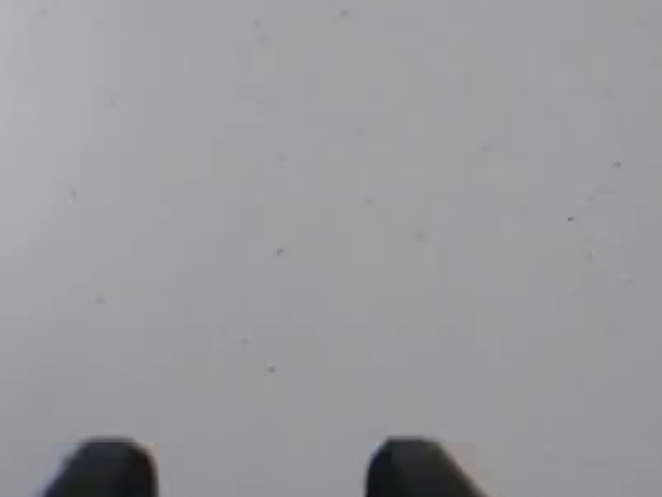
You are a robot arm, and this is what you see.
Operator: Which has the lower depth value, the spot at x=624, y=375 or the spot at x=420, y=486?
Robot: The spot at x=420, y=486.
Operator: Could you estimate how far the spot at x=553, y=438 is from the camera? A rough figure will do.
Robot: Roughly 0.25m.
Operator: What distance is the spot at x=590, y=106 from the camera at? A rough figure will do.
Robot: Roughly 0.25m.
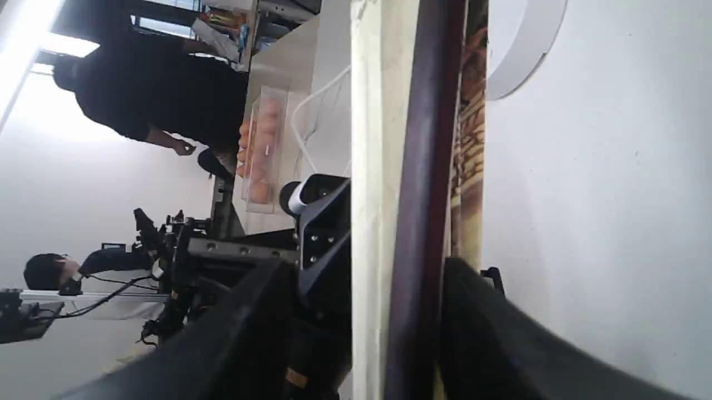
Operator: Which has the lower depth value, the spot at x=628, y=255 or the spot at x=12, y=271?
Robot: The spot at x=628, y=255.
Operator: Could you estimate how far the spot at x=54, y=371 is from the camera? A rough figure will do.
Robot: Roughly 2.00m.
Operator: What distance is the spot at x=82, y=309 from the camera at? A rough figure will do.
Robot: Roughly 1.50m.
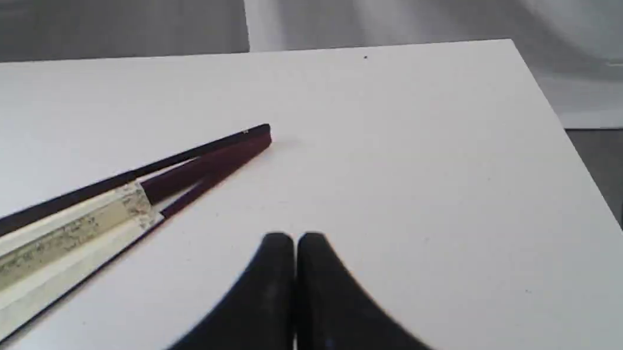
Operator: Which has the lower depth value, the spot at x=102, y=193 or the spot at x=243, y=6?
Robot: The spot at x=102, y=193.
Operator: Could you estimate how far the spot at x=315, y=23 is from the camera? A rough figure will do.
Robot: Roughly 1.44m.
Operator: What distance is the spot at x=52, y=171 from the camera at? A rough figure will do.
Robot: Roughly 0.53m.
